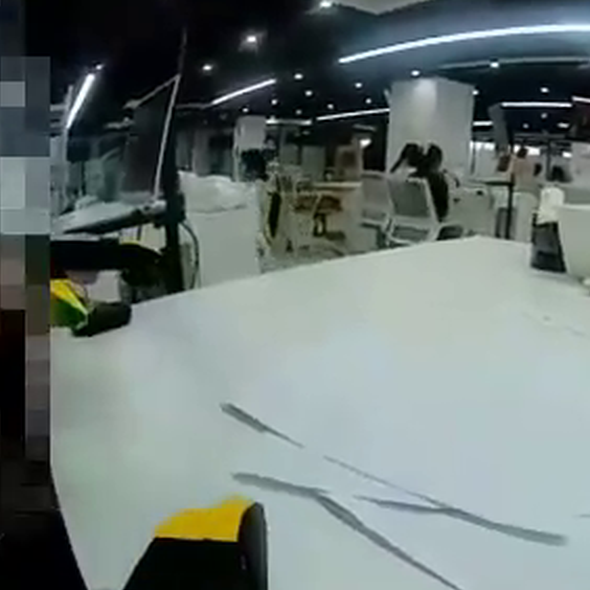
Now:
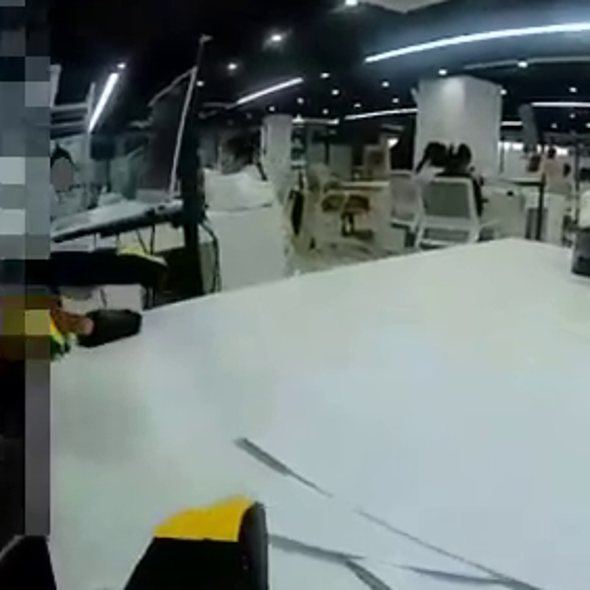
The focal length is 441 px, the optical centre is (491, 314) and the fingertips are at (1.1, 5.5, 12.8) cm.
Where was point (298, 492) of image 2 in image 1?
[275, 445]
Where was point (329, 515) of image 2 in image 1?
[300, 461]
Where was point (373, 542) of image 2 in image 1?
[339, 481]
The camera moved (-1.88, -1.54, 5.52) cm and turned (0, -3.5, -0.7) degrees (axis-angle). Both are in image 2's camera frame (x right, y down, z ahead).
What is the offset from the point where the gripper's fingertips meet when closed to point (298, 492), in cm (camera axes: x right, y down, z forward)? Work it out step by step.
Match in image 1: (275, 445)
Lens distortion: too large to triangulate
Estimated depth ≈ 23.8 cm
Right of the camera ≈ -12.0 cm
Down from the camera ≈ 11.1 cm
Offset = (right, down, depth) - fingertips = (-12.0, 11.1, 23.8) - (1.1, 5.5, 12.8) = (-13.1, 5.6, 11.0) cm
Is that point where the fingertips would close? no
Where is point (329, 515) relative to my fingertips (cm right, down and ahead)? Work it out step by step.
Match in image 1: (300, 461)
Lens distortion: too large to triangulate
Estimated depth ≈ 22.4 cm
Right of the camera ≈ -9.4 cm
Down from the camera ≈ 11.7 cm
Offset = (right, down, depth) - fingertips = (-9.4, 11.7, 22.4) - (1.1, 5.5, 12.8) = (-10.5, 6.2, 9.6) cm
Is that point where the fingertips would close? no
